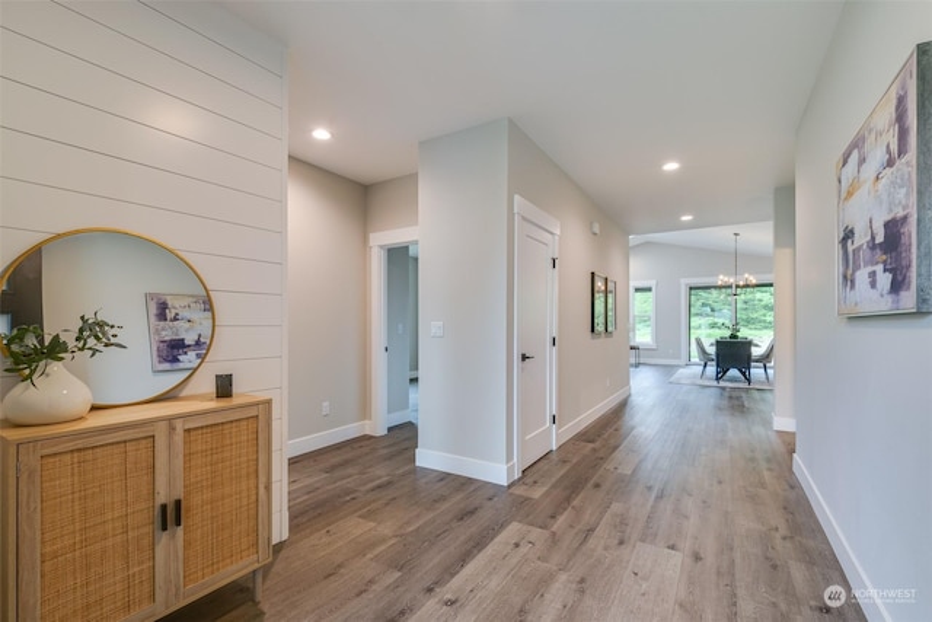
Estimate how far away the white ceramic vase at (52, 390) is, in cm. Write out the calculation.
Edge pixels: (1, 408), (90, 391)
Actual size ≈ 28.9 cm
Apparent size = sqrt((90 - 1)^2 + (408 - 391)^2) = 91 px
Focal length ≈ 420 px
Depth = focal length * actual size / apparent size = 420 * 28.9 / 91 = 133.4 cm
